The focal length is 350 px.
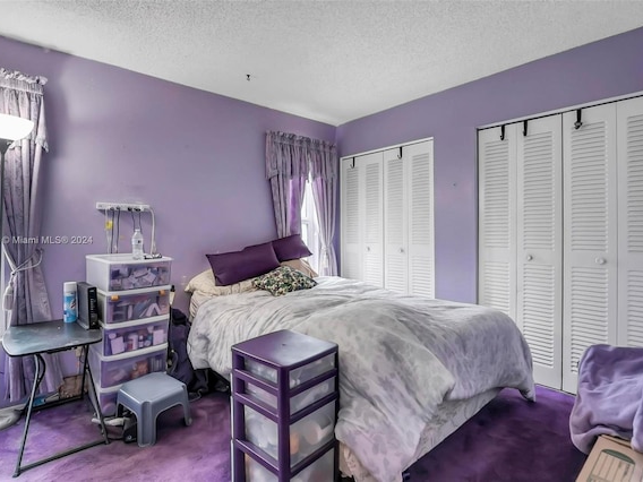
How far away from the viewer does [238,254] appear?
3115 millimetres

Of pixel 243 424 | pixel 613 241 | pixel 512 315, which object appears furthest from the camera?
pixel 512 315

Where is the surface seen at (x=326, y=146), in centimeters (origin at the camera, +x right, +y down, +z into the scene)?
(6, -114, 418)

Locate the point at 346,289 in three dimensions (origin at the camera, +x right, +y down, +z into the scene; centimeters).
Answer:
(22, 41, 299)

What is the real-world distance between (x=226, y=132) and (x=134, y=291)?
182 centimetres

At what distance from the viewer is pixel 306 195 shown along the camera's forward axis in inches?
164

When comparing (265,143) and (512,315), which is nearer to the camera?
(512,315)

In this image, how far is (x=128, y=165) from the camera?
274 centimetres

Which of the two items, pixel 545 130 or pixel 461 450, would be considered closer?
pixel 461 450

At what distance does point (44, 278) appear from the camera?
2.37m

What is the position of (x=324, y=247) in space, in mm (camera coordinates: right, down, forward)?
(29, 75, 4144)

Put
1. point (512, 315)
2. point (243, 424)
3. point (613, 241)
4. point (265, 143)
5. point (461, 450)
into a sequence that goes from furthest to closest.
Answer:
point (265, 143) → point (512, 315) → point (613, 241) → point (461, 450) → point (243, 424)

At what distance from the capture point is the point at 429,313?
2148mm

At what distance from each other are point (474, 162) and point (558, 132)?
64 cm

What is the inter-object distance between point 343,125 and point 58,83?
2.87 meters

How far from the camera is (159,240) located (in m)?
2.91

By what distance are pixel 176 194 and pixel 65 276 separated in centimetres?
105

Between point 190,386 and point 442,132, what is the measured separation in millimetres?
3119

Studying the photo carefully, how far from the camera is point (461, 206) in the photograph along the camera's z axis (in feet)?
10.6

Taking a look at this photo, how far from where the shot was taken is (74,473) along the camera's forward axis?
1.69m

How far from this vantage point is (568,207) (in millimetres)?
2664

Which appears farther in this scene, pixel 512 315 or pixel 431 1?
pixel 512 315

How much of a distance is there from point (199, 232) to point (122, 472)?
6.30 feet
